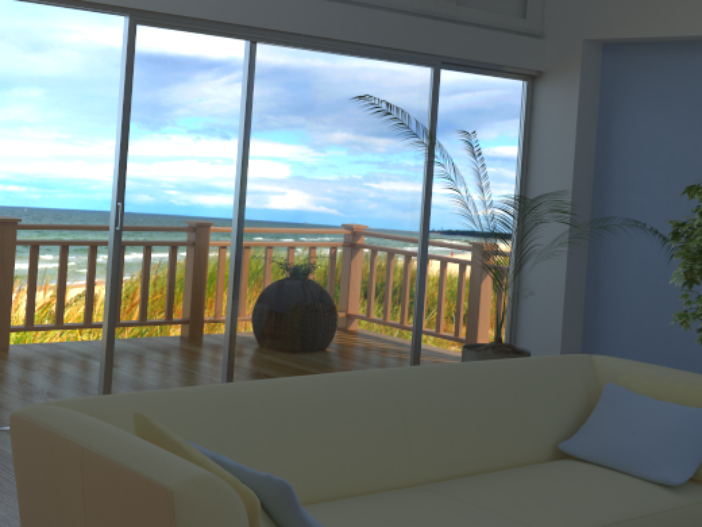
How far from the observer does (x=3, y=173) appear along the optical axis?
12130 mm

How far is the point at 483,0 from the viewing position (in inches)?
289

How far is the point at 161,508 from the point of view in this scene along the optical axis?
273 centimetres

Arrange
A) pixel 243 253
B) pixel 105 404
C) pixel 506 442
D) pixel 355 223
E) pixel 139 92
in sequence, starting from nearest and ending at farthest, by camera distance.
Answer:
pixel 105 404 < pixel 506 442 < pixel 139 92 < pixel 243 253 < pixel 355 223

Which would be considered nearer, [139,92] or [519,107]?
[139,92]

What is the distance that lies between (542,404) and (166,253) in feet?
8.18

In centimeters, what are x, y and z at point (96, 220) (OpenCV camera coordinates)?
(-258, -44, 1248)

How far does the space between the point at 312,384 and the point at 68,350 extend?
4362 millimetres

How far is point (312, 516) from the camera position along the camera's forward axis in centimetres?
313

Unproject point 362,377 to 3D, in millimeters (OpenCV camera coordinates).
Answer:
(41, 372, 3986)

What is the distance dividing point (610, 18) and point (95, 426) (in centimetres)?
504

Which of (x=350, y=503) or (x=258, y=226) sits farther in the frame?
(x=258, y=226)

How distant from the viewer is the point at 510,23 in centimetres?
744

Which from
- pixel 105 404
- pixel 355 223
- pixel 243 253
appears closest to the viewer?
pixel 105 404

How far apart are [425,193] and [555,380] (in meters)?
2.87

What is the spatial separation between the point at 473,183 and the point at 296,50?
1.60m

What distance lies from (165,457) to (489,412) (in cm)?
161

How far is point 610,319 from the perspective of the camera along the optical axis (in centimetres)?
748

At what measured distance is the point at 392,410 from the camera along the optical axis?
3928mm

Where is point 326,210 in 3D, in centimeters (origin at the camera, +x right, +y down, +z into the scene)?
(-14, -30, 674)

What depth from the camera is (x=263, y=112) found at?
6.41m

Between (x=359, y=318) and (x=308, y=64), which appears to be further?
(x=359, y=318)

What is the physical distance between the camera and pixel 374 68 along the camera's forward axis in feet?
22.4
